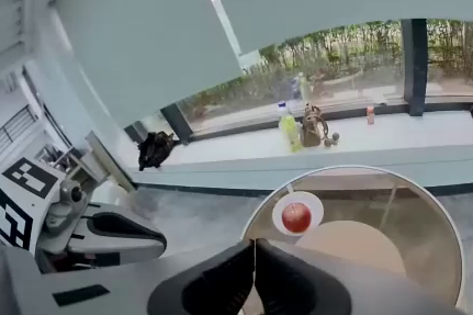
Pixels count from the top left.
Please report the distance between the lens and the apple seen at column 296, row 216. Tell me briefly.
Roughly 41.9 cm.

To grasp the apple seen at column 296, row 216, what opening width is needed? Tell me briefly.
About 7.7 cm, judging by the image.

